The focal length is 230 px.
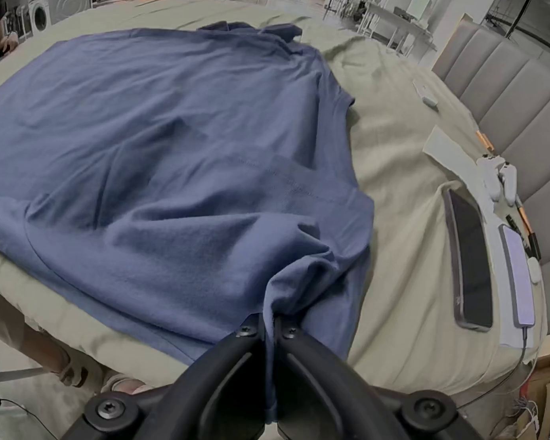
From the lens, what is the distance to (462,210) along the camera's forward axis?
21.3 cm

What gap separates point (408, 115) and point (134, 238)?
1.369 feet

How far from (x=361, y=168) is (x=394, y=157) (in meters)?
0.063

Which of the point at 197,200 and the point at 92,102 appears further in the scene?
the point at 92,102

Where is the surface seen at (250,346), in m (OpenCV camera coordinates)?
(-0.009, 0.049, 0.079)

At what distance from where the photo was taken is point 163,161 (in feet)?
0.509

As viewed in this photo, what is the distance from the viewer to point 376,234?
167 mm

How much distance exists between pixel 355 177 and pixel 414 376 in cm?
17.0

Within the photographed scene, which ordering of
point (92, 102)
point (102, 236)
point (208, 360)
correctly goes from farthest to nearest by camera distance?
point (92, 102) → point (102, 236) → point (208, 360)

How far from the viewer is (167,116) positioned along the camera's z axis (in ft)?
0.592

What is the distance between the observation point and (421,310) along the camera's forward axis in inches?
5.58

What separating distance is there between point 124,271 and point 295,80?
0.296 metres

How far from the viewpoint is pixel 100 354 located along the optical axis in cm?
8.7

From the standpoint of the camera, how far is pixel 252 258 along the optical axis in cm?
11.2

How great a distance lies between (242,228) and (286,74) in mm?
261

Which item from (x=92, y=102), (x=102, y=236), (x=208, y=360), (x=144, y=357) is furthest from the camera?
(x=92, y=102)

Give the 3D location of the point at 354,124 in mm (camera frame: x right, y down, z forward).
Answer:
(96, -115, 245)

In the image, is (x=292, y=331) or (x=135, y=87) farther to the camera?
(x=135, y=87)

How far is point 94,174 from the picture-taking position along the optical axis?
128 mm

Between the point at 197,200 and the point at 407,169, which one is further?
the point at 407,169

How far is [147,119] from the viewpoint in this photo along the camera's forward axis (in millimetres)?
172

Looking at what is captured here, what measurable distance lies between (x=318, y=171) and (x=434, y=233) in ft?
0.430

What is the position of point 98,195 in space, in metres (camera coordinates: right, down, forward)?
(-0.122, -0.017, 0.124)
